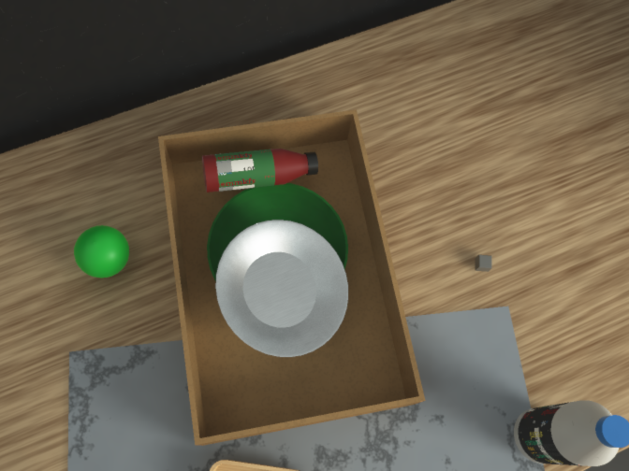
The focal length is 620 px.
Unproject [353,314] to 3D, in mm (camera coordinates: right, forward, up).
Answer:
(50, 801, -102)

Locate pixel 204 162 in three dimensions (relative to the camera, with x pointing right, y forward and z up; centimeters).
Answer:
(-13.6, 76.2, 9.1)

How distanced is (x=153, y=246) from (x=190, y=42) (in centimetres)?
29.5

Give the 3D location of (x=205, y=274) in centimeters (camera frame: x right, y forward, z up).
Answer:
(-14.2, 80.7, -5.1)

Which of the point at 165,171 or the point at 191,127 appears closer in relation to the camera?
the point at 165,171

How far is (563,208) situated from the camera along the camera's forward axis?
873mm

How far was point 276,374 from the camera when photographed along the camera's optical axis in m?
0.77

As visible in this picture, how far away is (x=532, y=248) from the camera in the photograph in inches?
33.50

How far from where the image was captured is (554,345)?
0.81 metres

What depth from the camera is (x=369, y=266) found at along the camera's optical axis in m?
0.82

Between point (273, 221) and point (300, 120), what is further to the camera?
point (300, 120)

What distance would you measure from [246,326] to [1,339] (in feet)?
1.05

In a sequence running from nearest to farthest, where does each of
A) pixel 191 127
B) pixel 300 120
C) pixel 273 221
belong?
pixel 273 221 < pixel 300 120 < pixel 191 127

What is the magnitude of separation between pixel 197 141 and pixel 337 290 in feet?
0.87

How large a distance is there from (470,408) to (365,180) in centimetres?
31.7

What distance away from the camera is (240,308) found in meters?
0.72

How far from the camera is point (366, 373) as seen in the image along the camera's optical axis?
777 mm

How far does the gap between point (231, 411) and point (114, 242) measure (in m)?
0.25

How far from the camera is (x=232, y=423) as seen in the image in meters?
0.75

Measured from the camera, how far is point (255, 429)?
679mm

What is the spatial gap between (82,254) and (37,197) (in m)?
0.14

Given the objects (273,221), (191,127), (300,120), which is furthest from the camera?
(191,127)
